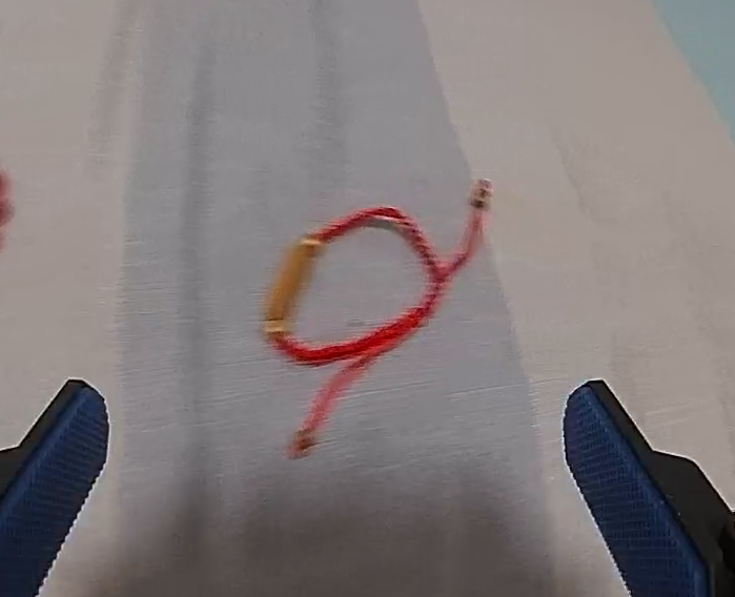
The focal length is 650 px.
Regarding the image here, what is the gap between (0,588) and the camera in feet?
0.228

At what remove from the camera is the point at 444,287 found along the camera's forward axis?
0.247 m

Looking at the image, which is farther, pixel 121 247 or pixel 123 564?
pixel 121 247

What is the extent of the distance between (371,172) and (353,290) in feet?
0.177

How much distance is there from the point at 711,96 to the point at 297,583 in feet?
1.020

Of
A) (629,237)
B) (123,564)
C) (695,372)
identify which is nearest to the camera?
(123,564)

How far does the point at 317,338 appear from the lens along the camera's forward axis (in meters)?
0.234

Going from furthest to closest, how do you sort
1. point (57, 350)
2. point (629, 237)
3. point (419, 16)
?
point (419, 16) → point (629, 237) → point (57, 350)

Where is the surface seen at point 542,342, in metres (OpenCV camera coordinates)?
(0.067, 0.018, 0.243)

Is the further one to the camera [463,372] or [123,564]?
[463,372]

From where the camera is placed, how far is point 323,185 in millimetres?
260

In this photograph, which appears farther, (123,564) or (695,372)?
(695,372)

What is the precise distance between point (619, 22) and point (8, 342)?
0.345 metres

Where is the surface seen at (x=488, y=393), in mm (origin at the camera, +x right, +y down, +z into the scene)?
(44, 35, 234)

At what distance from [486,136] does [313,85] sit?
3.19 inches

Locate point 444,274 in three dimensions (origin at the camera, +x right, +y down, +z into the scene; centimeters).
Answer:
(3.0, -0.9, 24.9)

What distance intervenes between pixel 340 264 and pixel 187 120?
0.095 m

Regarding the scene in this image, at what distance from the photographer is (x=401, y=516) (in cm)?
21.5

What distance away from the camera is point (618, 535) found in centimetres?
9.5

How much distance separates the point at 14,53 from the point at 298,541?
0.863 ft

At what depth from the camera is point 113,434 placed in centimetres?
21.3

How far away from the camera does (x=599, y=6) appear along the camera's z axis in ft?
1.071

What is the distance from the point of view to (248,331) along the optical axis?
23.3 cm
